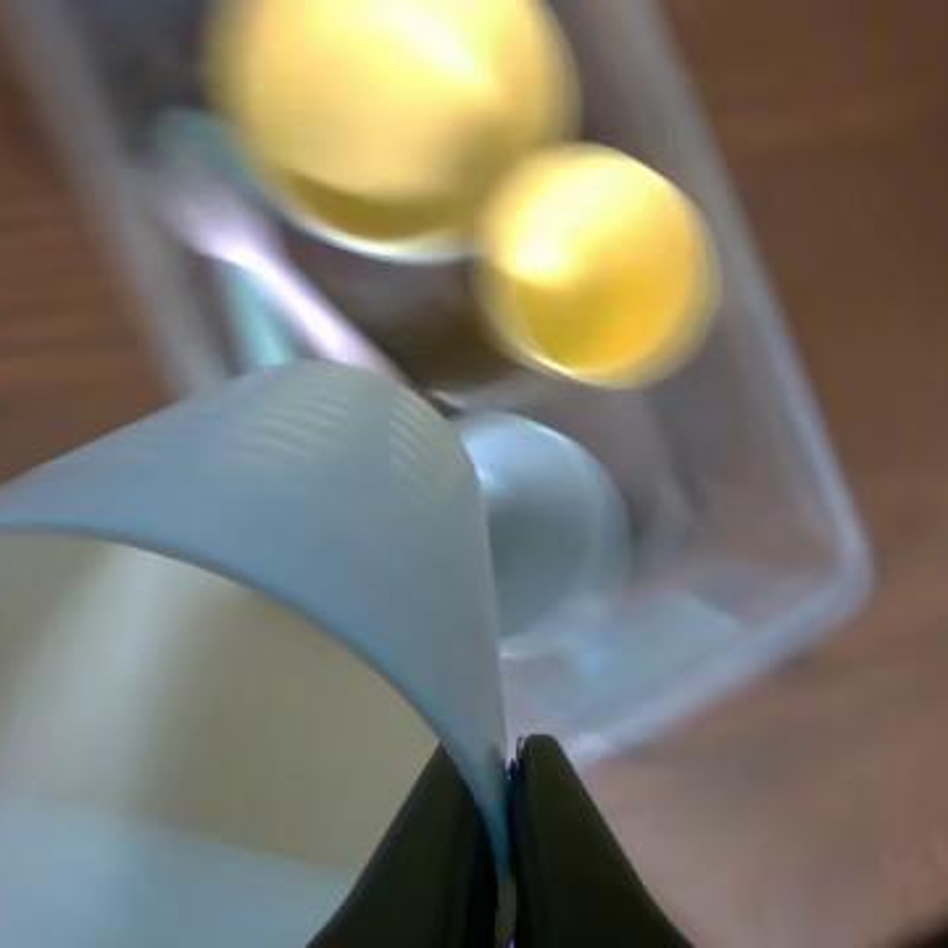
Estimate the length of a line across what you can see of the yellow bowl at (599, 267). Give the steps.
Actual size ~ 7.7 cm
Opposite edges: (561, 375), (633, 160)
Size in pixels = sqrt((633 - 561)**2 + (375 - 160)**2) = 227 px
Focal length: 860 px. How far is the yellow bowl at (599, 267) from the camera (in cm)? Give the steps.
Distance from the camera = focal length * actual size / size in pixels = 860 * 7.7 / 227 = 29.2 cm
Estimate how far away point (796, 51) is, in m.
0.402
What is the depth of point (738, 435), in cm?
39.9
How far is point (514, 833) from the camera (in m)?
0.077
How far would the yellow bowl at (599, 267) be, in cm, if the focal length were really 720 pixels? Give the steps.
Distance from the camera = focal length * actual size / size in pixels = 720 * 7.7 / 227 = 24.4 cm
